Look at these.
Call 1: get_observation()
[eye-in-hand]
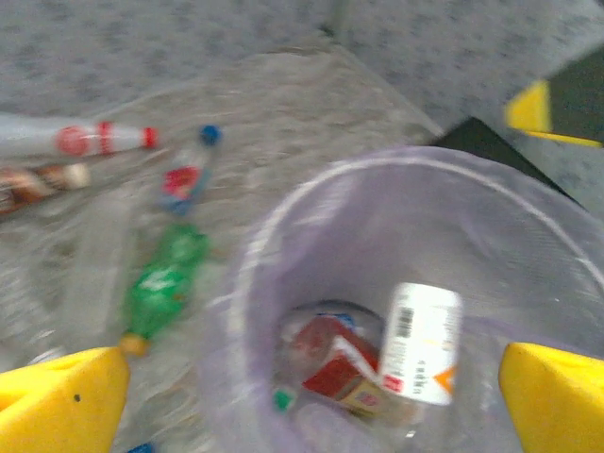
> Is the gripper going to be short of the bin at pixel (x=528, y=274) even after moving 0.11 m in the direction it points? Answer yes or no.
yes
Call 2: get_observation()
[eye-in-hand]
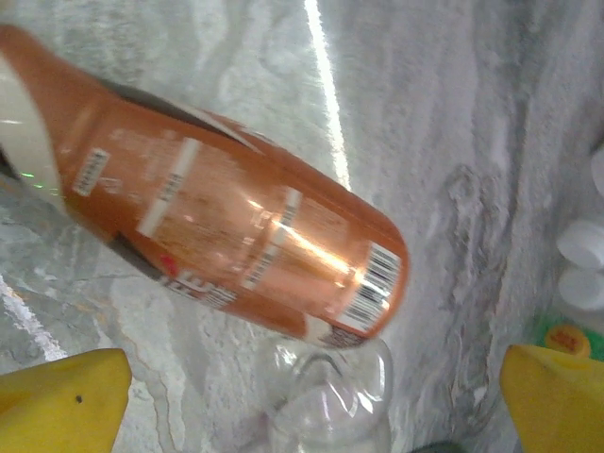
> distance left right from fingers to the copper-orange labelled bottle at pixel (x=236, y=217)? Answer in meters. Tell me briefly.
It's 0.020 m left.
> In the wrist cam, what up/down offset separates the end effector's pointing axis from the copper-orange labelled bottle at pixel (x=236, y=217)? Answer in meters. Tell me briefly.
I'd say 0.032 m up.
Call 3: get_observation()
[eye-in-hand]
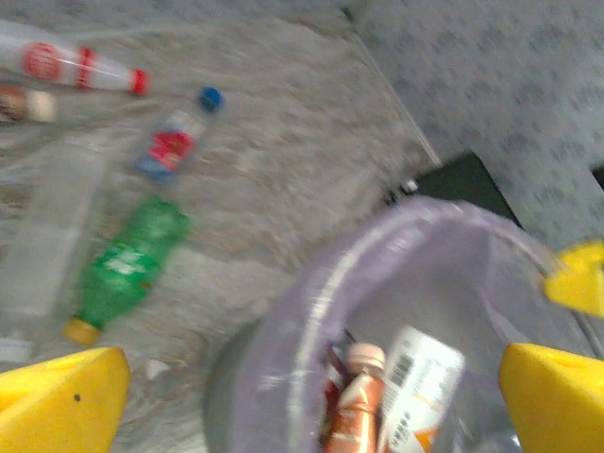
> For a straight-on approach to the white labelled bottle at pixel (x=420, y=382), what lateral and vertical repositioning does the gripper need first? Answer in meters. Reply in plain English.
0.094 m right and 0.184 m down to line up with the white labelled bottle at pixel (x=420, y=382).
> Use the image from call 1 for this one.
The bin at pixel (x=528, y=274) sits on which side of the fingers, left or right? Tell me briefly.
It's right for the bin at pixel (x=528, y=274).
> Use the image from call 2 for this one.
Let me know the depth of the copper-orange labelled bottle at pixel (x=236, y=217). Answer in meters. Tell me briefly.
About 0.098 m.
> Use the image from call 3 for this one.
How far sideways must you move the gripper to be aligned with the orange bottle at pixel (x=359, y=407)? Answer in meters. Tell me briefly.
0.039 m right, approximately.
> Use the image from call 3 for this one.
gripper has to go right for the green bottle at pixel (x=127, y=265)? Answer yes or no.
no
